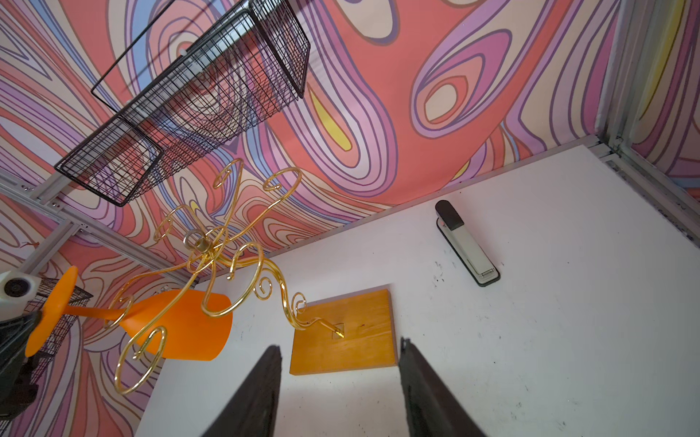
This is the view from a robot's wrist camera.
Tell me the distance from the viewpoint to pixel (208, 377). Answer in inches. 23.6 inches or so.
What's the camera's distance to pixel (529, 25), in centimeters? 36.6 centimeters, roughly.
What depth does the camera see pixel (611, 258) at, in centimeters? 34.1 centimeters, roughly.
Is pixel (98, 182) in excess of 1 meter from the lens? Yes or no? No.
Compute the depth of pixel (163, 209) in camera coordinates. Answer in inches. About 26.9 inches.
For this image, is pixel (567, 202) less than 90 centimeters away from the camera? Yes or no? Yes.
